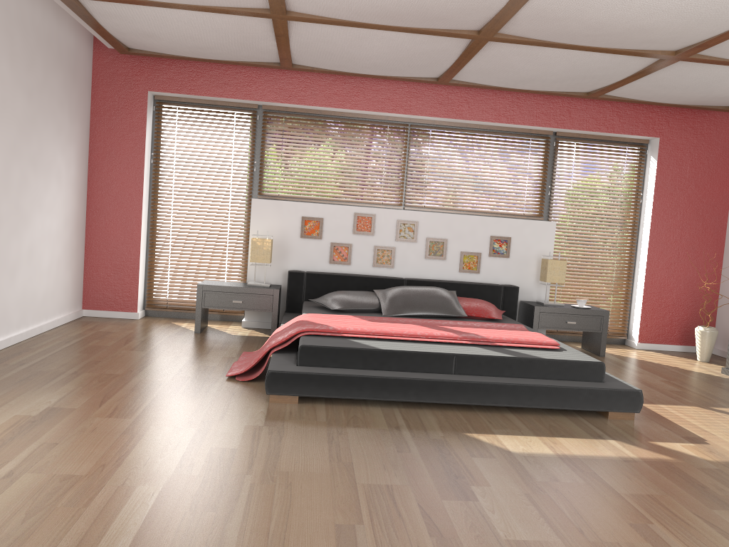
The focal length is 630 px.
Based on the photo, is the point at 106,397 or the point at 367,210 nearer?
the point at 106,397

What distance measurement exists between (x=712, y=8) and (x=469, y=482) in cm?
286

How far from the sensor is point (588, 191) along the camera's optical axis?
20.8 feet

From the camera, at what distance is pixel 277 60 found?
17.8 ft

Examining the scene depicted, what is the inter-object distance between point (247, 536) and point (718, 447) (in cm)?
258

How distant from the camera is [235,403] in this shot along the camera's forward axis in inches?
136

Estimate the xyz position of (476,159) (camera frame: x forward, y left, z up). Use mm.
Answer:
(6245, -1109, 1123)

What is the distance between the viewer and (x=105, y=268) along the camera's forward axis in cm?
584

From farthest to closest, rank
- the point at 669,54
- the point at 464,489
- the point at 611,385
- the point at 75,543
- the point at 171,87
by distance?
the point at 171,87
the point at 669,54
the point at 611,385
the point at 464,489
the point at 75,543

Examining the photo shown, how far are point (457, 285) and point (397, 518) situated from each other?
12.4 ft

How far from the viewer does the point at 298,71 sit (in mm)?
5854

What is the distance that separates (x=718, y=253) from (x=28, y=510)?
6391mm

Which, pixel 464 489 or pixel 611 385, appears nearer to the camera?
pixel 464 489

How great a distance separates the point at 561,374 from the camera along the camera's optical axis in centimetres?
379

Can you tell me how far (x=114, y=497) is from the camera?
2.22 meters

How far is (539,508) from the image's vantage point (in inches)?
94.1

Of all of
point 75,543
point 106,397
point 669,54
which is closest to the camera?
point 75,543

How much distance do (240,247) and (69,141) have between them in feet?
5.71

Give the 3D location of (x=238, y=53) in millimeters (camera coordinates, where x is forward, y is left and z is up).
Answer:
(5117, 1024, 1786)

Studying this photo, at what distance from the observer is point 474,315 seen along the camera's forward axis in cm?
528

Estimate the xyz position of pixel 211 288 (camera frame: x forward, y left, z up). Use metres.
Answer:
(5.40, 1.31, -0.12)

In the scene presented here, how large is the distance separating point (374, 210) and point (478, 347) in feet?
7.46

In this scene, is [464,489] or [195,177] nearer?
[464,489]
